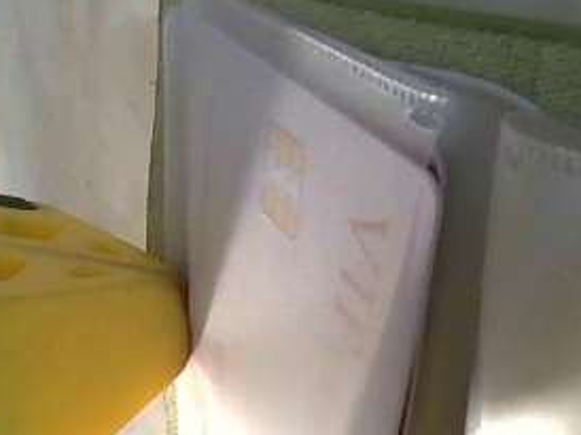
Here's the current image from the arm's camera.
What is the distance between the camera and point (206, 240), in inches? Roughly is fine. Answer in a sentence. It's 5 inches away.
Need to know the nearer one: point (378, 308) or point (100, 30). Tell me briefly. Point (378, 308), by the look of it.
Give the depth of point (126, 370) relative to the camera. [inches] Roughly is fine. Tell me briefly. 5 inches, roughly.
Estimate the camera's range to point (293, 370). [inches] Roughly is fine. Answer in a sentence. That's 4 inches.
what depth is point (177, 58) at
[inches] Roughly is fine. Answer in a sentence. Its depth is about 5 inches.
